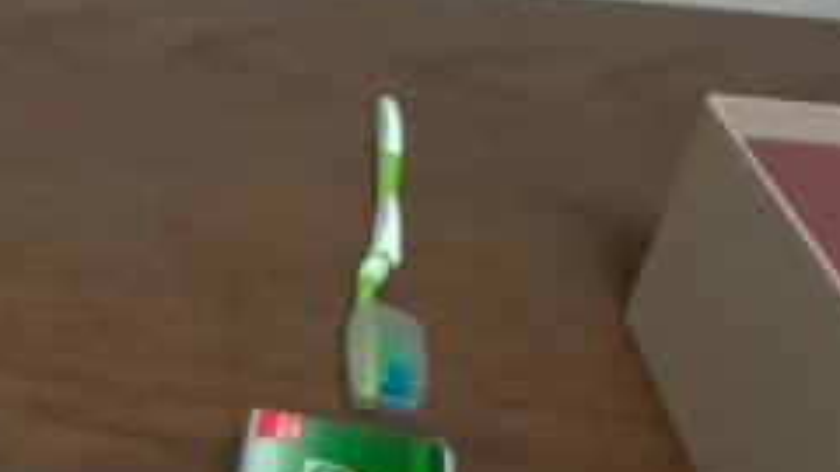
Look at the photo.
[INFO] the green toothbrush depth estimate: 36.3 cm
